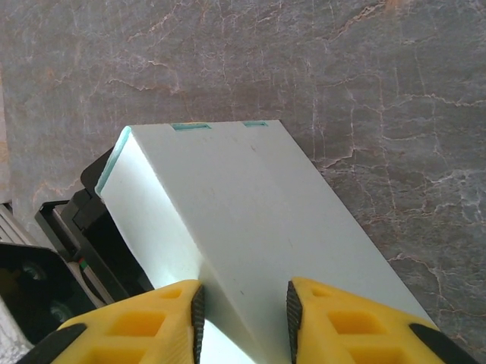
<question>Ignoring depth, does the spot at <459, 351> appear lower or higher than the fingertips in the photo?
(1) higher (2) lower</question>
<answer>(2) lower</answer>
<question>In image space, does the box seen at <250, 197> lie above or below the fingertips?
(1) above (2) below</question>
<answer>(1) above</answer>
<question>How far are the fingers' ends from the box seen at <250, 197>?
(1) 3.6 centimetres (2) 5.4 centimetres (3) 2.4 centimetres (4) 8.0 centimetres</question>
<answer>(1) 3.6 centimetres</answer>
